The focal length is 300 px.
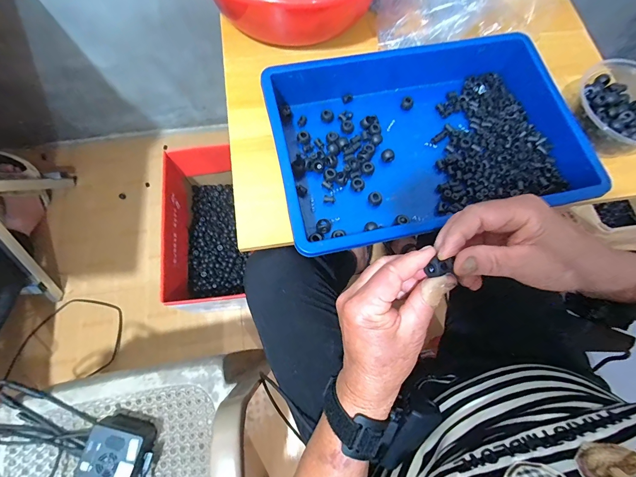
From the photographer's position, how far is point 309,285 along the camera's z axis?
382mm

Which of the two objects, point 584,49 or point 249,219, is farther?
point 584,49

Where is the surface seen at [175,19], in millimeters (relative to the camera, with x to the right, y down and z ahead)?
(-315, -485, 675)

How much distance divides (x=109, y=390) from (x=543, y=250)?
24.24 inches

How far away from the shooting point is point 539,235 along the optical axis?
221 millimetres

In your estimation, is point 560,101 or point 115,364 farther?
point 115,364

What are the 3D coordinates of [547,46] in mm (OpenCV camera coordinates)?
(373, -312, 496)

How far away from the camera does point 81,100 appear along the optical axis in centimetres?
82.7

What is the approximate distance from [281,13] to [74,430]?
27.15 inches

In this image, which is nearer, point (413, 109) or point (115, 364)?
point (413, 109)

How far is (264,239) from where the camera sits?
1.242 ft

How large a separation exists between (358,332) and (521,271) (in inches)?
4.97

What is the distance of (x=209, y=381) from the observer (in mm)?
489

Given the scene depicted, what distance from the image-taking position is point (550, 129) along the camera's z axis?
15.57 inches

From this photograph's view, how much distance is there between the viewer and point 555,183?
0.378 m

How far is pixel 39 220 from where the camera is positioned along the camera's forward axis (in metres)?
0.875

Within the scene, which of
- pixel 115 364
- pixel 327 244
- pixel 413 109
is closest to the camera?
pixel 327 244

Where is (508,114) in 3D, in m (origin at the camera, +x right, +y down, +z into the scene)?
(0.263, -0.171, 0.421)

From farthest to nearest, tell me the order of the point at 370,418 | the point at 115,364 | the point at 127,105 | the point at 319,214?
the point at 127,105, the point at 115,364, the point at 319,214, the point at 370,418

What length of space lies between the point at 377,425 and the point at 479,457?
73 millimetres

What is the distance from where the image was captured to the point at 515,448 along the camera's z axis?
0.708ft

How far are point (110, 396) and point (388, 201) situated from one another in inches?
20.84

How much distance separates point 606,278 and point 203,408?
1.743ft
